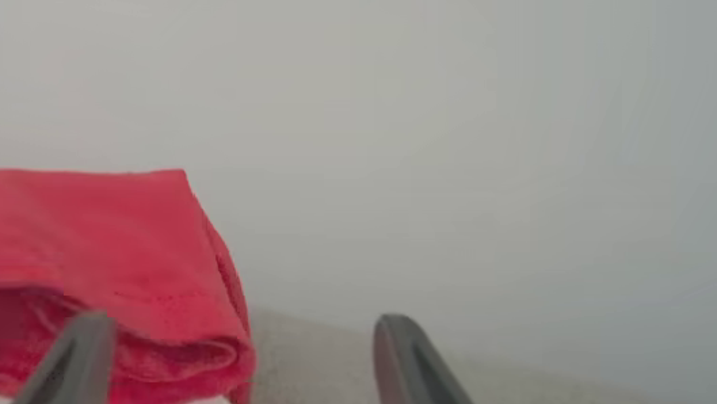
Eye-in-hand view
(1) Range to pixel (344, 117)?
A: 57.8 inches B: 29.2 inches C: 14.8 inches D: 7.5 inches
Solution: C
(2) Tell me: pixel (649, 220) or pixel (346, 300), which is nearer the camera?
A: pixel (649, 220) B: pixel (346, 300)
Solution: A
(3) How far is pixel (515, 91) located from pixel (130, 105)?
A: 8.7 inches B: 18.4 inches
Solution: A
(4) Give the depth of pixel (304, 194) relative to the camera.
A: 5.7 inches B: 15.7 inches C: 9.5 inches D: 26.1 inches
Solution: B
(5) camera to pixel (289, 101) distance pls
A: 14.8 inches B: 27.2 inches
Solution: A
(6) Can you tell how far pixel (515, 91) is from the camera?
A: 55.7 inches B: 28.0 inches C: 111.2 inches D: 14.0 inches
Solution: D
